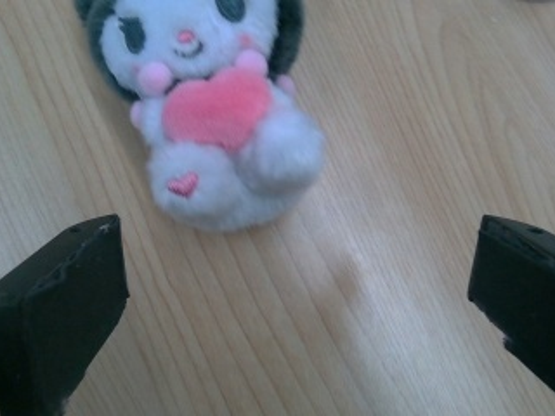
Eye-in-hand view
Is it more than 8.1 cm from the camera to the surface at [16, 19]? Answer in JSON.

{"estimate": true}

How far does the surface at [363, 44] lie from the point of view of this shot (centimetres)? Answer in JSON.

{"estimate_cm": 16.9}

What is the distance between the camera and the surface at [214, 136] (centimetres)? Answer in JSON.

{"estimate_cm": 10.6}

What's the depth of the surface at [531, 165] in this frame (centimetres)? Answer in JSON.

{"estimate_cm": 16.5}

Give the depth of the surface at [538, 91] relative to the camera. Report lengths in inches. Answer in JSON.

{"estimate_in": 6.8}

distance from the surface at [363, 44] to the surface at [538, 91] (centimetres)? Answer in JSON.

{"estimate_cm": 8.2}

